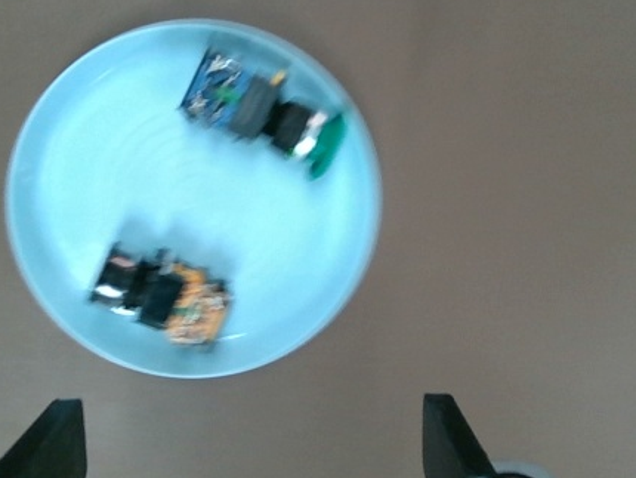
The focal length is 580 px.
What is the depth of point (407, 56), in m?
0.310
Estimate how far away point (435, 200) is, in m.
0.327
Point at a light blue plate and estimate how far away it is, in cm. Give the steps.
Pixel: (108, 166)
Edge pixels: (6, 198), (379, 198)
Apparent size = 379 - 6 = 373 px
True size ≈ 18.7 cm
Distance from the camera = focal length × true size / apparent size = 580 × 18.7 / 373 = 29.1 cm
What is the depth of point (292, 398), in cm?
33.7
